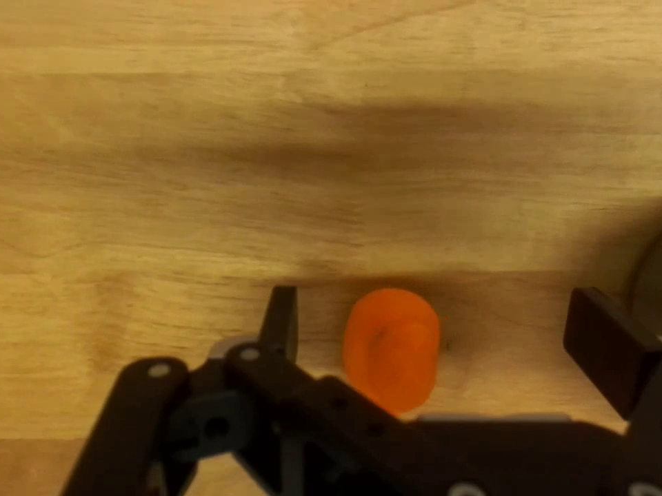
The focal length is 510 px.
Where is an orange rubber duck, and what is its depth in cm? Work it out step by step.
Pixel: (392, 344)
Edges: (342, 346), (438, 357)
Apparent size = sqrt((438 - 342)^2 + (357 - 346)^2) = 97 px
Real size: about 3.5 cm
Depth = focal length * real size / apparent size = 510 * 3.5 / 97 = 18.4 cm
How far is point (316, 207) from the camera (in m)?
0.199
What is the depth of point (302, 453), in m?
0.097
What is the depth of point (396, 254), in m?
0.203
